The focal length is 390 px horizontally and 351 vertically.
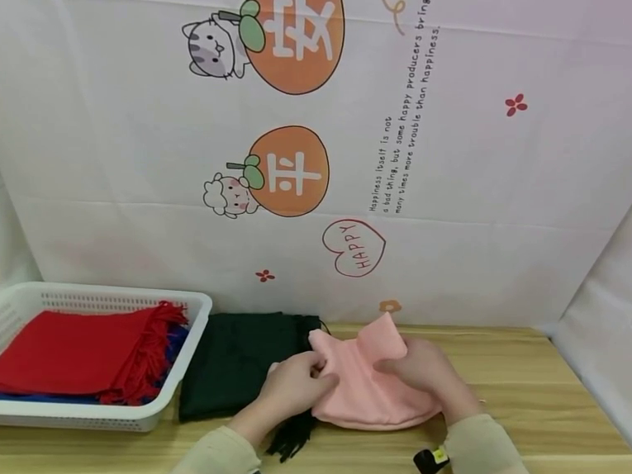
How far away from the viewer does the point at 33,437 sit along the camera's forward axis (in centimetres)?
53.2

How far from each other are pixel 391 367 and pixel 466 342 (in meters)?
0.250

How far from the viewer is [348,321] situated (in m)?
0.811

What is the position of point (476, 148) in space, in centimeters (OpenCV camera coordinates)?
(24.1, -14.7, 58.1)

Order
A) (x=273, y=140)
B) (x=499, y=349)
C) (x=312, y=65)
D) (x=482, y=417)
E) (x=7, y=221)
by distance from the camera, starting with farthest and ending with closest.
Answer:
(x=499, y=349) > (x=7, y=221) > (x=273, y=140) > (x=312, y=65) > (x=482, y=417)

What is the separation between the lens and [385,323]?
0.657 meters

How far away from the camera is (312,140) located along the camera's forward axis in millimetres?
580

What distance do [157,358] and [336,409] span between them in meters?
0.276

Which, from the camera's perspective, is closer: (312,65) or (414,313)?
(312,65)

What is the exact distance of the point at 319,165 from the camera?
0.601 m

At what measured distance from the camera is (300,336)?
2.374 feet

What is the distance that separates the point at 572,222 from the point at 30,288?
942 millimetres

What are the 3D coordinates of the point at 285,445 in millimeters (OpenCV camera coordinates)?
(-44, 330, 552)

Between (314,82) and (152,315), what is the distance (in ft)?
1.520

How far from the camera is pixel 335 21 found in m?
0.497

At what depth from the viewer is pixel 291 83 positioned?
0.532 meters

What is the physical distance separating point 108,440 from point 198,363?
16.3cm

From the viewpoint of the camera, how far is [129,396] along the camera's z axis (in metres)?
0.543

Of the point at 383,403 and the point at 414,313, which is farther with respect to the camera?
the point at 414,313

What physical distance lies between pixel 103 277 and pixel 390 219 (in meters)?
0.531

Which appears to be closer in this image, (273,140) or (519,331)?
(273,140)

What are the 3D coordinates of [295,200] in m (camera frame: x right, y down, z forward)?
(-0.033, -0.064, 0.638)

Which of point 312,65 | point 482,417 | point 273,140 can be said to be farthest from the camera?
point 273,140
